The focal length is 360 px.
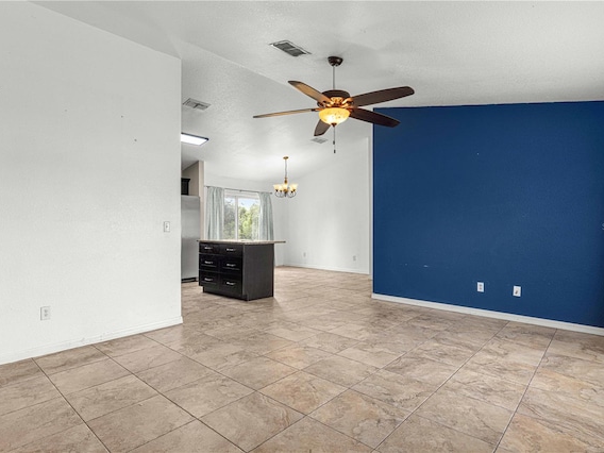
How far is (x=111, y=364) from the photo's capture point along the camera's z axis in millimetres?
2840

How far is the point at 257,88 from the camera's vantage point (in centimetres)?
482

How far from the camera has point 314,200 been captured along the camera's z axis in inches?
373

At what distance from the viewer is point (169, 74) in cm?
387

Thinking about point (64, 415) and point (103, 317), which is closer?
point (64, 415)

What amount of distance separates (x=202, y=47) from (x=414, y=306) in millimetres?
4109

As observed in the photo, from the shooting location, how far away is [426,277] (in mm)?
4952

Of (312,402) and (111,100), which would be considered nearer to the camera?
(312,402)

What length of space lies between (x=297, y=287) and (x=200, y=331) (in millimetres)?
2918

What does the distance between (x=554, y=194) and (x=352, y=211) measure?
4822 millimetres

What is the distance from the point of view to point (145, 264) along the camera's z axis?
3695mm

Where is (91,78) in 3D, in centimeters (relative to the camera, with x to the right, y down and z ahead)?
(-195, -137, 330)

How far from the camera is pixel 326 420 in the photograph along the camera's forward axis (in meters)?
2.05

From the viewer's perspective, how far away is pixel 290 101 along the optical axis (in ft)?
17.3

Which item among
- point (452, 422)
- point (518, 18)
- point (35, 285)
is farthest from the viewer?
point (35, 285)

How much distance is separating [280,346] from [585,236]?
3.48 m

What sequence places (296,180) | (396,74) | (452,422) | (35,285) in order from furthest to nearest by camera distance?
(296,180), (396,74), (35,285), (452,422)

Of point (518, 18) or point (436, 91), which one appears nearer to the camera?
point (518, 18)

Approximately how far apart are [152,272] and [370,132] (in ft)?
16.1

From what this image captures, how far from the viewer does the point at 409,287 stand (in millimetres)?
5099

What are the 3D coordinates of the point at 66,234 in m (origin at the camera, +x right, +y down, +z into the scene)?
(-2.09, 0.07, 3.15)

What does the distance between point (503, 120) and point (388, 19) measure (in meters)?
2.47

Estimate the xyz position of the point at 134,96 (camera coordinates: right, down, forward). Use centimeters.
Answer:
(-169, -131, 359)
